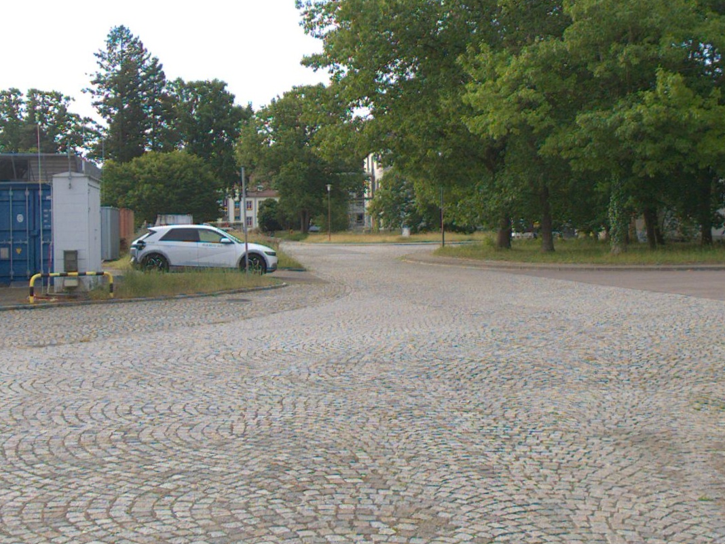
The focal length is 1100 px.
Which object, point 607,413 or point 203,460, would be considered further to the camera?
point 607,413

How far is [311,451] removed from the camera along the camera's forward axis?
7.80m

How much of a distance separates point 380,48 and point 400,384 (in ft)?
113

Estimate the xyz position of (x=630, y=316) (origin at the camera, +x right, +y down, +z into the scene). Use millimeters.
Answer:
(4384, 702, 18178)

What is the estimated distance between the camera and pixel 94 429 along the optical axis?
8.68 metres

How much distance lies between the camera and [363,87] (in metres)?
45.5

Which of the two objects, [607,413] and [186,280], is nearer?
[607,413]

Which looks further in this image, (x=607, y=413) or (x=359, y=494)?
(x=607, y=413)

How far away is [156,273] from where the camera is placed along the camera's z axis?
28.9 metres

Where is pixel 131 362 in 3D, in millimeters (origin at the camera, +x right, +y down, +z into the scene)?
(-2748, 1021, 12949)

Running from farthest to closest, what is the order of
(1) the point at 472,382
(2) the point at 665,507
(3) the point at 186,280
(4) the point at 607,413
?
(3) the point at 186,280 → (1) the point at 472,382 → (4) the point at 607,413 → (2) the point at 665,507

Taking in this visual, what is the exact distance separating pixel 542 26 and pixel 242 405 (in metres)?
34.0

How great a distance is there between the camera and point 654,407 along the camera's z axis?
1021 centimetres

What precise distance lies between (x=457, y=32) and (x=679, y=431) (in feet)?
120

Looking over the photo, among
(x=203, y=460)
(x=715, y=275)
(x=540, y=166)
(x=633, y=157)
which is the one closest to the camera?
(x=203, y=460)

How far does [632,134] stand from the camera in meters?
38.7

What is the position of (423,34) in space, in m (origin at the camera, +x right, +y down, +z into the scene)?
(2.52, -9.31, 44.99)

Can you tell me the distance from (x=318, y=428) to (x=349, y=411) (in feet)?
3.72

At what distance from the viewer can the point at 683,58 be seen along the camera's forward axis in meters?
41.1

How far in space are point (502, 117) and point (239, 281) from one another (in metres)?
13.1

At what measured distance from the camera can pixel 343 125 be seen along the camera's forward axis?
169ft

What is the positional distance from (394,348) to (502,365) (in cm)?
167

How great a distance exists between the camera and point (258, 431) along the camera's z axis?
858 cm
